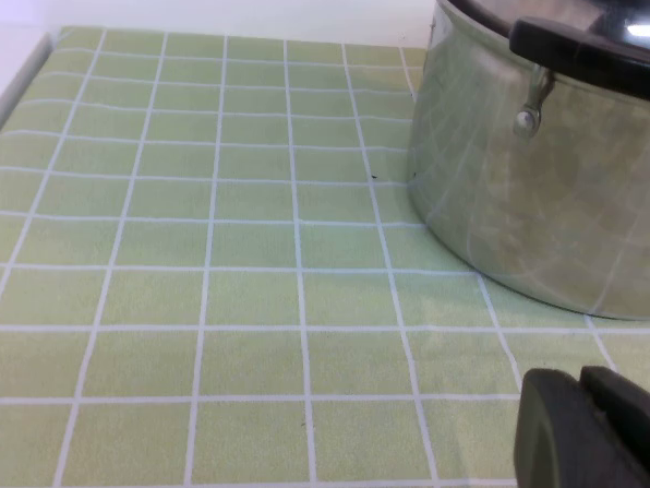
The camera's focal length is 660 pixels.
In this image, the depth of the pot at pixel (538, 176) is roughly 300 mm.
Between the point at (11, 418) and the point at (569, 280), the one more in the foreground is the point at (11, 418).
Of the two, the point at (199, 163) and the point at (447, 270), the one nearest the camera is the point at (447, 270).
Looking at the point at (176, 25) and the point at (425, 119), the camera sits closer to the point at (425, 119).
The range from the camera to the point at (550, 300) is 345 mm.
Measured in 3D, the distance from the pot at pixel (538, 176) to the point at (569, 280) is 62 mm.
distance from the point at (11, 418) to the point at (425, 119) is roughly 251 mm
